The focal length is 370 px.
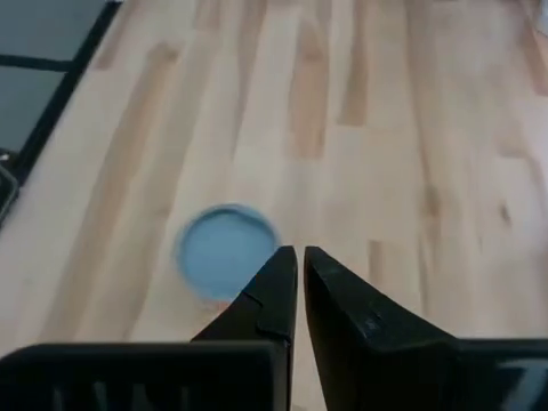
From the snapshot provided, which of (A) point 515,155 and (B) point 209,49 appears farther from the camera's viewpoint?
(B) point 209,49

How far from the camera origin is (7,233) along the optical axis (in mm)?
313

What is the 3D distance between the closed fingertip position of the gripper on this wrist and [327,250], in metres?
0.212

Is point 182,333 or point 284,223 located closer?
point 182,333

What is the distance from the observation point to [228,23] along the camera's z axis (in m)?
0.467

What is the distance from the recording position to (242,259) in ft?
0.746

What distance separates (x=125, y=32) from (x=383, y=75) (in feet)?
1.022

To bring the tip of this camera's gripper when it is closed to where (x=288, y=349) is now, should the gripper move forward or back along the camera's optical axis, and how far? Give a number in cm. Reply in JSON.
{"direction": "back", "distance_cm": 4.5}

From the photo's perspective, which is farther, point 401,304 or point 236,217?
point 401,304

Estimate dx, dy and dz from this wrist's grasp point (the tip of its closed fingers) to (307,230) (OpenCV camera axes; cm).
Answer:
(1.9, 0.3, 21.7)

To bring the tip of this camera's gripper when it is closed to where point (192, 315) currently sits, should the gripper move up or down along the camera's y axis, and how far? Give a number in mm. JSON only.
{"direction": "down", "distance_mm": 66}

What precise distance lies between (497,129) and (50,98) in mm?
474

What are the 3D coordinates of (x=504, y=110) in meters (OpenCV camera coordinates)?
(0.252, -0.104, 0.410)

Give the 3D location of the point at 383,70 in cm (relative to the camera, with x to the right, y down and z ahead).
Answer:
(12.6, -15.6, 43.4)

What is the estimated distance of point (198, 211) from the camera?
33.1 cm

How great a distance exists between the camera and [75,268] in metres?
0.300

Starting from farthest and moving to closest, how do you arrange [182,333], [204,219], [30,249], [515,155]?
[515,155] → [30,249] → [182,333] → [204,219]

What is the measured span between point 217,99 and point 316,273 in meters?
0.344

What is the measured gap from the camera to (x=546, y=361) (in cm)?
3.6

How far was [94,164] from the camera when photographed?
0.351m

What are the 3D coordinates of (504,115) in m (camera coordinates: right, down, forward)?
(0.249, -0.097, 0.405)

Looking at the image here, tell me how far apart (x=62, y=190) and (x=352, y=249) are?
0.864 feet

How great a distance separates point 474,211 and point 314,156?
0.508 ft

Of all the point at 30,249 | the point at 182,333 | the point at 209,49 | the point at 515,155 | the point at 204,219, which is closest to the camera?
the point at 204,219

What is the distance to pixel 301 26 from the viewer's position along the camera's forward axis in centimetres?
46.9

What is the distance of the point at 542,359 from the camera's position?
36 mm

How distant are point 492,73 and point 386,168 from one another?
0.669 feet
